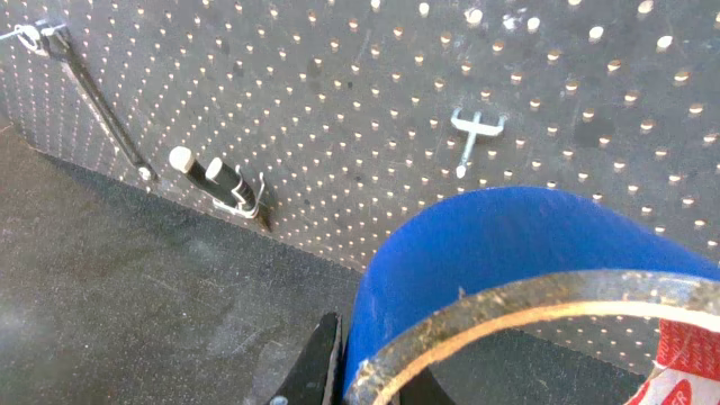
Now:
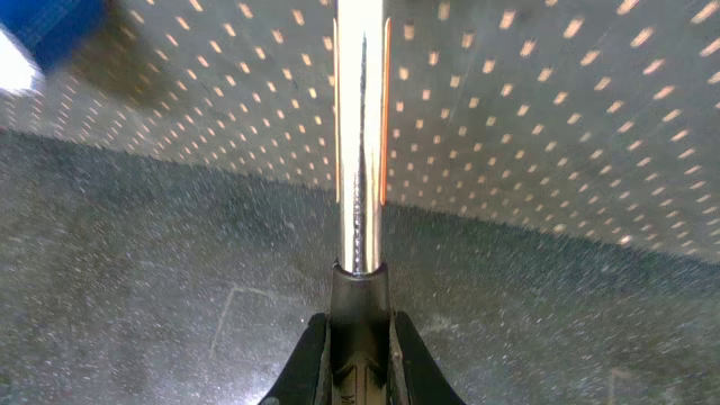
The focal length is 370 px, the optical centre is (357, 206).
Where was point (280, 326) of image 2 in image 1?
out of view
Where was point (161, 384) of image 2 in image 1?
out of view
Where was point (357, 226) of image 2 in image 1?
moved
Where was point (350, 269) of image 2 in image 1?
moved
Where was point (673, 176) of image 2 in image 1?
out of view
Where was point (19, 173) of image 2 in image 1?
[277, 279]
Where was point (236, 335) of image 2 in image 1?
out of view
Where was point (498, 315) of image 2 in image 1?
out of view
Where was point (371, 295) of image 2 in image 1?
moved
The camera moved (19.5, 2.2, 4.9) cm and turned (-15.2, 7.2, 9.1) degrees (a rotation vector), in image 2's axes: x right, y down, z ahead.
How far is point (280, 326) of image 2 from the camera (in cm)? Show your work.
Same point in image 1: out of view, so can't triangulate
Depth ≈ 29.6 cm
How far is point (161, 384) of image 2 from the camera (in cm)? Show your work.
Same point in image 1: out of view, so can't triangulate
Depth ≈ 28.6 cm
